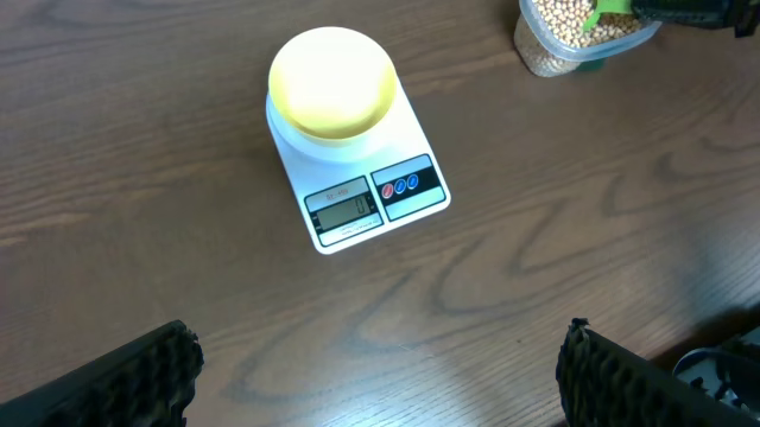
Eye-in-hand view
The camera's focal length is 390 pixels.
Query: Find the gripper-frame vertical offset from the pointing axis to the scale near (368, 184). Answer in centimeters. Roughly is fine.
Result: down 8 cm
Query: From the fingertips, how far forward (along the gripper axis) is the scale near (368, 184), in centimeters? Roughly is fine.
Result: around 30 cm
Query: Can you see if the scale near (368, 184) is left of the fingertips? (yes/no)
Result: yes
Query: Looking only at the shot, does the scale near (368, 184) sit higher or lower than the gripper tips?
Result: higher
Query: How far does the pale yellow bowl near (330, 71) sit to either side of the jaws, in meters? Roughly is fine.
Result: left 0.05 m
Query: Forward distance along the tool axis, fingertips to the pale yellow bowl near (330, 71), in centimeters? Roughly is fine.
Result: around 35 cm
